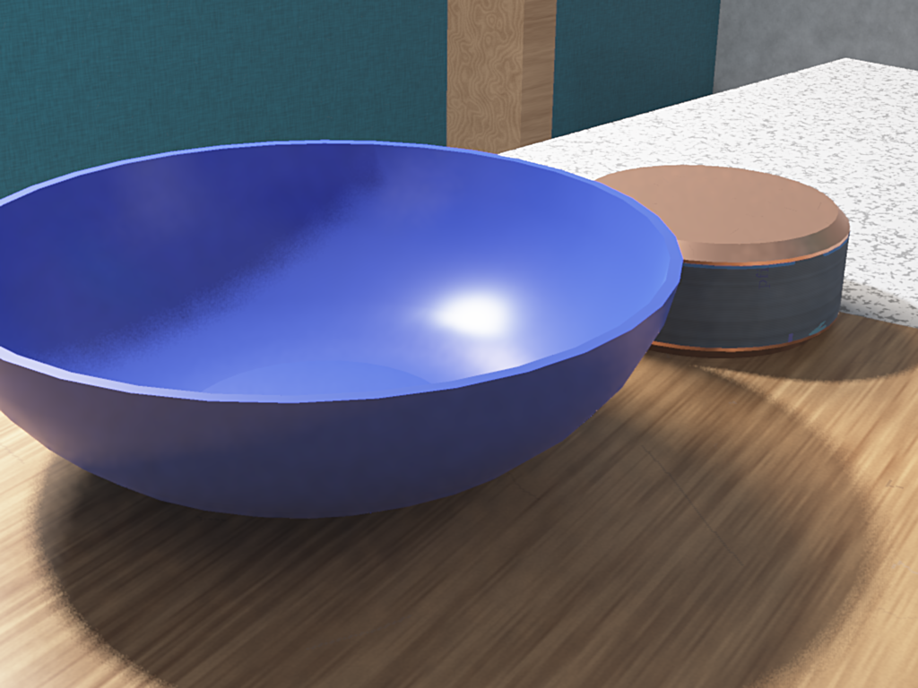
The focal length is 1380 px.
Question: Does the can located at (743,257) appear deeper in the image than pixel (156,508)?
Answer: Yes.

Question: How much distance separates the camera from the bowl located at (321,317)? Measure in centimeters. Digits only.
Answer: 39.9

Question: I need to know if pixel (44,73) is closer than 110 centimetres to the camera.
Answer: No.

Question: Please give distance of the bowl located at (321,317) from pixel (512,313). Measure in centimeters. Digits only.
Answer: 5.7

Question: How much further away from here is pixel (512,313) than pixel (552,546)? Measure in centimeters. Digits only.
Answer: 7.8

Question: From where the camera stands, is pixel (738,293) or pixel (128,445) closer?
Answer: pixel (128,445)

